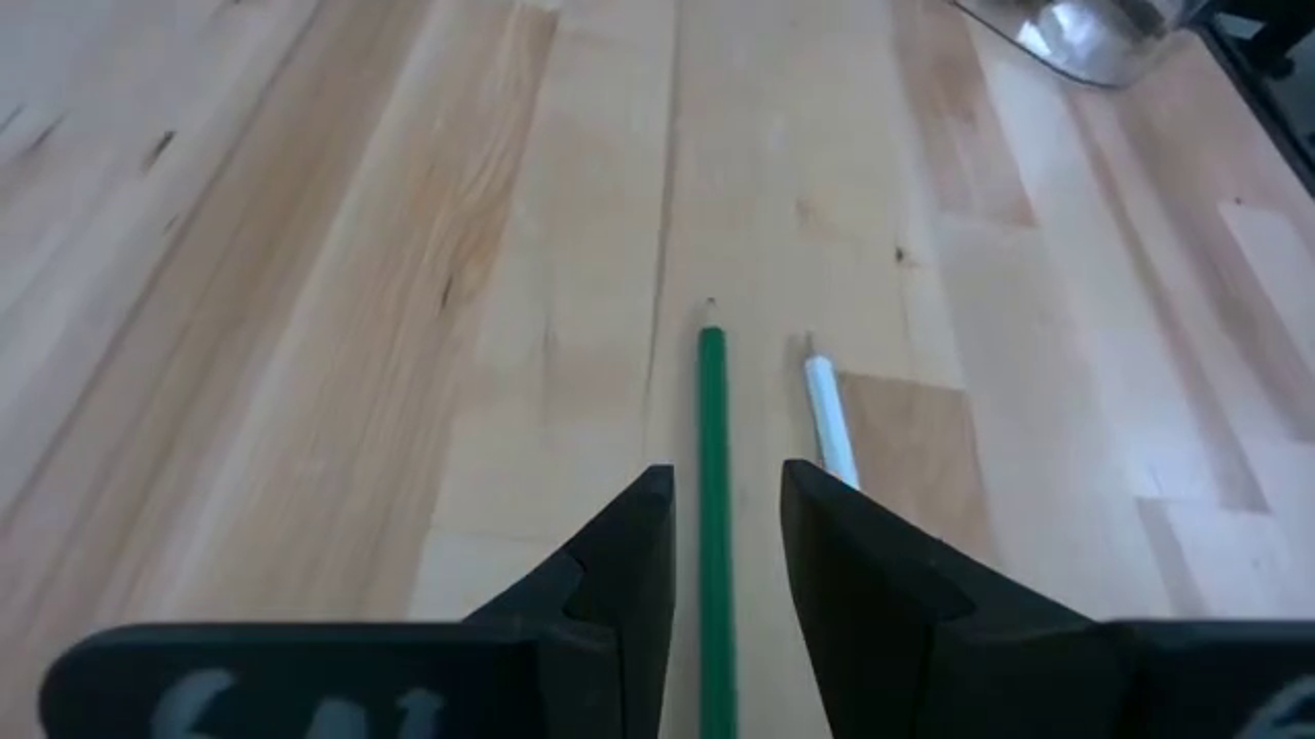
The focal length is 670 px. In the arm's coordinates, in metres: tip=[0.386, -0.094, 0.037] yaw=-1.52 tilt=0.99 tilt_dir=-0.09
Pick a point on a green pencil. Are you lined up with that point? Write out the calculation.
Green pencil: at (711, 493)
Going straight down, the gripper lands at: (673, 574)
Offset right in the image ≈ 0.009 m
Offset up in the image ≈ 0.019 m
Image right, in the arm's axes = (cos(yaw), sin(yaw)) = (cos(-1.52), sin(-1.52)) = (0.051, -0.999)
Image up, in the arm's axes = (-sin(yaw), cos(yaw)) = (0.999, 0.051)
Move = offset right × image right + offset up × image up = 0.009 × (0.051, -0.999) + 0.019 × (0.999, 0.051) = (0.019, -0.008) m
Goal = tip + move = (0.386, -0.094) + (0.019, -0.008) = (0.405, -0.102) m
Distance to move = √(0.019² + (-0.008)²) = 0.021 m
Lined up (within 0.02 m)? 0.021 ≥ 0.02, so no
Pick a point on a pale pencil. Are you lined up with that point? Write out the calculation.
Pale pencil: at (827, 419)
Going straight down, the gripper lands at: (673, 574)
Offset right in the image ≈ 0.039 m
Offset up in the image ≈ 0.040 m
Image right, in the arm's axes = (cos(yaw), sin(yaw)) = (cos(-1.52), sin(-1.52)) = (0.051, -0.999)
Image up, in the arm's axes = (-sin(yaw), cos(yaw)) = (0.999, 0.051)
Move = offset right × image right + offset up × image up = 0.039 × (0.051, -0.999) + 0.040 × (0.999, 0.051) = (0.042, -0.037) m
Goal = tip + move = (0.386, -0.094) + (0.042, -0.037) = (0.428, -0.131) m
Distance to move = √(0.042² + (-0.037)²) = 0.056 m
Lined up (within 0.02 m)? 0.056 ≥ 0.02, so no
